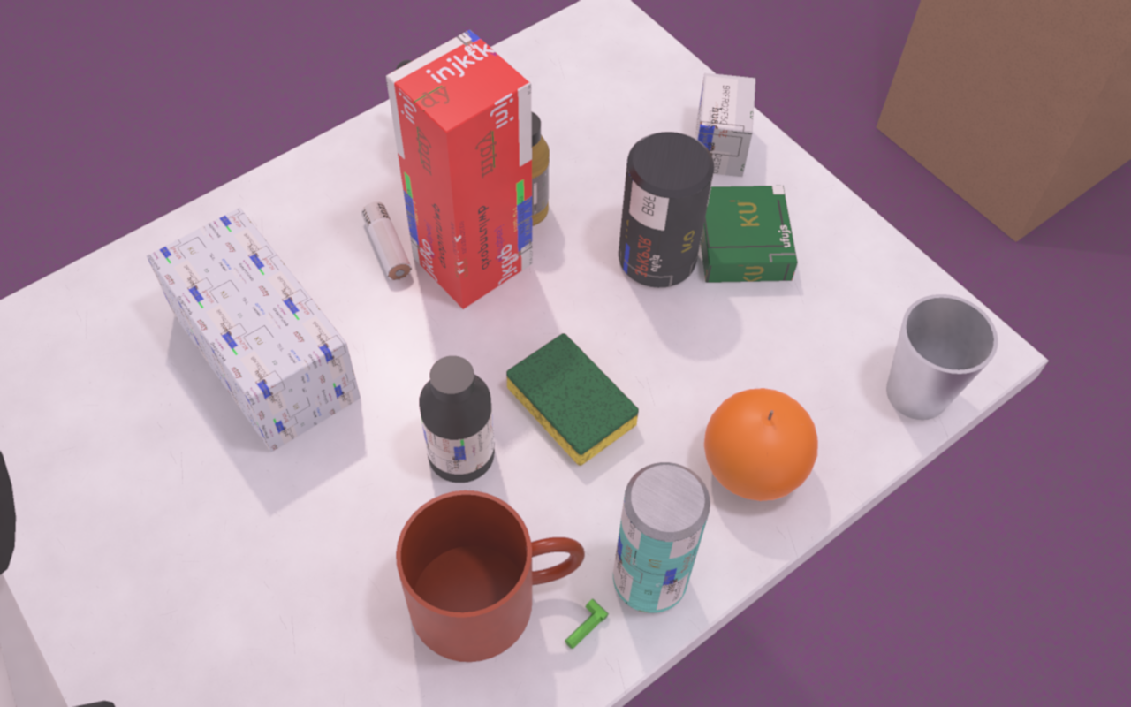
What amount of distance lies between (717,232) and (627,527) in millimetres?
328

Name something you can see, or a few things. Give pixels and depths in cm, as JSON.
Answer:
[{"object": "box", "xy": [256, 328], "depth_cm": 83.2}, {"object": "hex key", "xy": [587, 624], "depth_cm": 79.5}]

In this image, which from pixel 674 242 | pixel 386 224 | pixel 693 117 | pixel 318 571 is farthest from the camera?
pixel 693 117

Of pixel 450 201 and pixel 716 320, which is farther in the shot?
pixel 716 320

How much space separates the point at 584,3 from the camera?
44.87 inches

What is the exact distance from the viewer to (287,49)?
7.842 ft

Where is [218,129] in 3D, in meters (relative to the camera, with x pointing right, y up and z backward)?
(-0.678, 0.438, -2.268)

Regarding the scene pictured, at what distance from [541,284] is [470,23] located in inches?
64.03

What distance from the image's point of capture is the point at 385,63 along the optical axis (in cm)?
237.4

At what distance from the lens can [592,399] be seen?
2.856 feet

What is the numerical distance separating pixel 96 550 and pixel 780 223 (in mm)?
585

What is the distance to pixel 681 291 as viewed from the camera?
95.6 cm

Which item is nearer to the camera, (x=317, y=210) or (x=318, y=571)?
(x=318, y=571)

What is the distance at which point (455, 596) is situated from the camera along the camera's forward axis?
80.7 centimetres

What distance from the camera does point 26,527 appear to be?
0.83 m

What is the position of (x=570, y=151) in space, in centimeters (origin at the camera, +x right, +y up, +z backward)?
(0.4, 18.0, -103.5)

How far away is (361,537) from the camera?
2.735ft

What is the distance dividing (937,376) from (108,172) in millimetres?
1819
